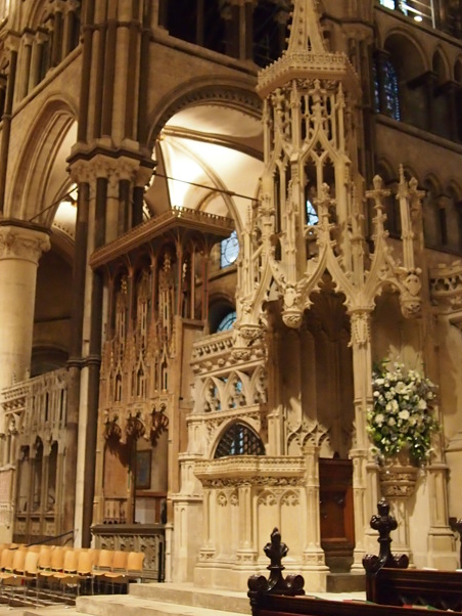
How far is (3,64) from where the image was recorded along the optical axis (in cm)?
2016

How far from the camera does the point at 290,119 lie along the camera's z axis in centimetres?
957

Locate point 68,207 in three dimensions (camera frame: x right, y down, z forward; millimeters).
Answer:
(-4805, -2987, 25346)

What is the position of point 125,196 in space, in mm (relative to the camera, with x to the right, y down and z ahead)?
(-1826, -1914, 14791)

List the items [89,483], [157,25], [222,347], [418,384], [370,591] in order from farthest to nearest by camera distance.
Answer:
[157,25]
[89,483]
[222,347]
[418,384]
[370,591]

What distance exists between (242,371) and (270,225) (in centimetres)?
223

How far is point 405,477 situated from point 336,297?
2.00 meters

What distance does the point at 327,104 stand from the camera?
9.77 metres

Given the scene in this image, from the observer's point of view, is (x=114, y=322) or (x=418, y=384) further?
(x=114, y=322)

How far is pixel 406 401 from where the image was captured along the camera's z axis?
27.0ft

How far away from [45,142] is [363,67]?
22.7ft

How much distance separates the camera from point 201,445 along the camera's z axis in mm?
10655

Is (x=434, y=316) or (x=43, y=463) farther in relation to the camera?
(x=43, y=463)

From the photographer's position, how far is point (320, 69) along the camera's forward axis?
965 centimetres

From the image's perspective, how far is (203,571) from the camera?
26.0ft

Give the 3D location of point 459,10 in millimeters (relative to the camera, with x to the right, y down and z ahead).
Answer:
(5744, -7482, 21927)

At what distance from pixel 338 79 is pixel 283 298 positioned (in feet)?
9.02

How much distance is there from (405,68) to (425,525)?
567 inches

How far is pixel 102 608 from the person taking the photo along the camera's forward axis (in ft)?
25.6

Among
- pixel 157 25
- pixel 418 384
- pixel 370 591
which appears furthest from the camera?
pixel 157 25

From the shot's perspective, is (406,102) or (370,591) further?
(406,102)

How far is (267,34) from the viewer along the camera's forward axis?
19.1 m

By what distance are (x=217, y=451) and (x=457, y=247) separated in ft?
34.3
